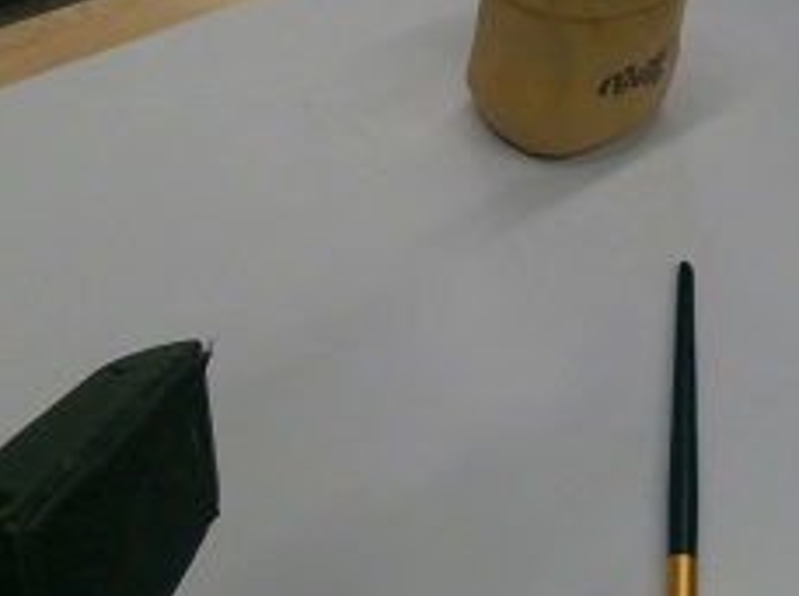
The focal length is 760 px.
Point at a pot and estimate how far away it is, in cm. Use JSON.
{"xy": [580, 22], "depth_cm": 26.0}
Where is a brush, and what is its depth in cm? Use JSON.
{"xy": [678, 489], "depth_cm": 21.1}
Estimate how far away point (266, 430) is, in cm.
23.1
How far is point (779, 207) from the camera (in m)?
0.288
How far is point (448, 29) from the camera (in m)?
0.369
